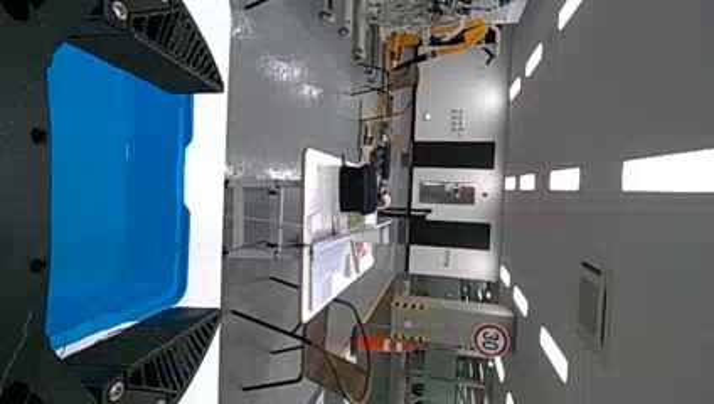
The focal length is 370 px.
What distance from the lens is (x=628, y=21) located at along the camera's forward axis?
3.369 m

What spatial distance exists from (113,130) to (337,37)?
3.615 m

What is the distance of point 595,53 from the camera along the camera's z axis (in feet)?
13.394

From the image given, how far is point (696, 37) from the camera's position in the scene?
244.8cm

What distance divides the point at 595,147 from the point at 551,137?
170.0cm

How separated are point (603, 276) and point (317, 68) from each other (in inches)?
134.54

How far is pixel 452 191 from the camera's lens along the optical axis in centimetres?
860.7

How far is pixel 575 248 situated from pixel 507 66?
16.241 feet

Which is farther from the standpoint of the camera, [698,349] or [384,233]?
[698,349]

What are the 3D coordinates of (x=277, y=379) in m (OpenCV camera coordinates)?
(-0.592, 1.322, 2.673)

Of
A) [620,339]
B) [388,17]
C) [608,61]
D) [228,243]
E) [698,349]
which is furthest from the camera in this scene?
[388,17]

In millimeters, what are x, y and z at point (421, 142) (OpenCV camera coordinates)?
(1511, -1374, 8562)

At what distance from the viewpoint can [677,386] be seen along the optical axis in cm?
246.2

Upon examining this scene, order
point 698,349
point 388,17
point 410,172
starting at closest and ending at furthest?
1. point 698,349
2. point 388,17
3. point 410,172

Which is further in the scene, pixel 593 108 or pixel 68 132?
pixel 593 108

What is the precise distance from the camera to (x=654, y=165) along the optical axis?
2.742 m

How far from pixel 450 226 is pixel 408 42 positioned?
4.412m

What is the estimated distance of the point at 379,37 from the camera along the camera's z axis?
527.6 centimetres

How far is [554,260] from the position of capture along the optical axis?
5.220 metres

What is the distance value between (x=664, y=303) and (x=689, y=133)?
122.6 centimetres

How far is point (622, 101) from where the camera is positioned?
11.228 feet

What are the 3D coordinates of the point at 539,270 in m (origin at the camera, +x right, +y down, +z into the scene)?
(2.998, 1.146, 5.967)

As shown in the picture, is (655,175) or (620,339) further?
(620,339)
